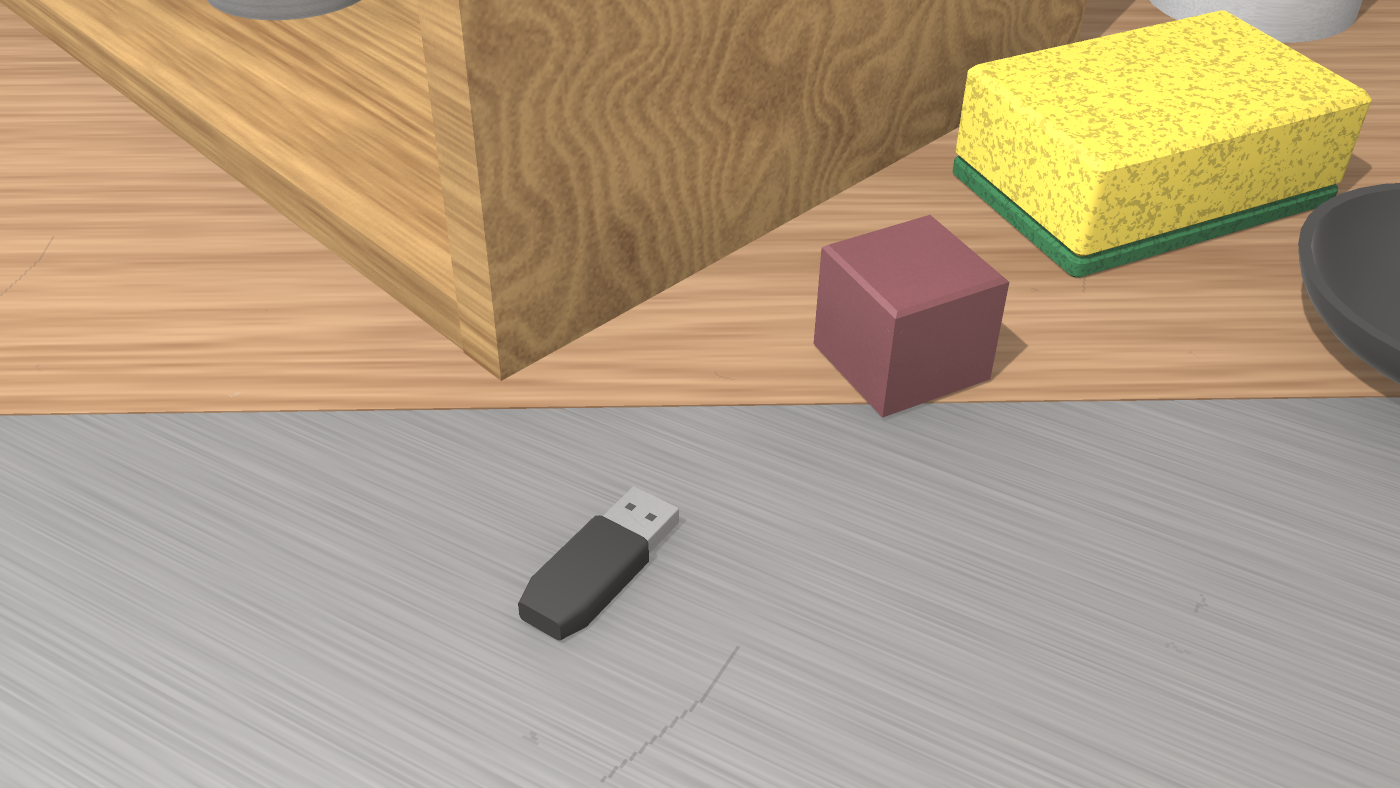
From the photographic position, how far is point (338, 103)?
15.45 inches

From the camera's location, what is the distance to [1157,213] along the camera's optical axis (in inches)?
13.83

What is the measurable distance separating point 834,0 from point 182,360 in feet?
0.607

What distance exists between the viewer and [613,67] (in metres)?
0.296

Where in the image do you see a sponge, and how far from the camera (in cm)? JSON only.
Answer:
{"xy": [1154, 139], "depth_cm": 34.1}

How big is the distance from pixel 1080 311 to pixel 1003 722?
13.3 centimetres

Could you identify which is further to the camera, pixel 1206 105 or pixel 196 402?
pixel 1206 105

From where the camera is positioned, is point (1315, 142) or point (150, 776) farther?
point (1315, 142)

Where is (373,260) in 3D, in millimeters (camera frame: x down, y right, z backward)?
(-34, -84, -343)

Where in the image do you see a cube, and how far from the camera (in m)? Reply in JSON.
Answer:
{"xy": [908, 313], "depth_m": 0.292}

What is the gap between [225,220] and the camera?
372 mm

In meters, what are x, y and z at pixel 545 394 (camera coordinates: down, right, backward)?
(0.000, -0.037, -0.317)

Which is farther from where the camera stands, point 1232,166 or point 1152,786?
point 1232,166

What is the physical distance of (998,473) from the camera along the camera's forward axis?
0.979 ft

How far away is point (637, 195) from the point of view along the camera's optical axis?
12.72 inches

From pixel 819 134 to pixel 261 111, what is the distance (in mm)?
162

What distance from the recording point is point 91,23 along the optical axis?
43.1cm

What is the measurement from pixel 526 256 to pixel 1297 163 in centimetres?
21.3

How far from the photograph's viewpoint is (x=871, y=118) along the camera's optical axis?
37.9 centimetres
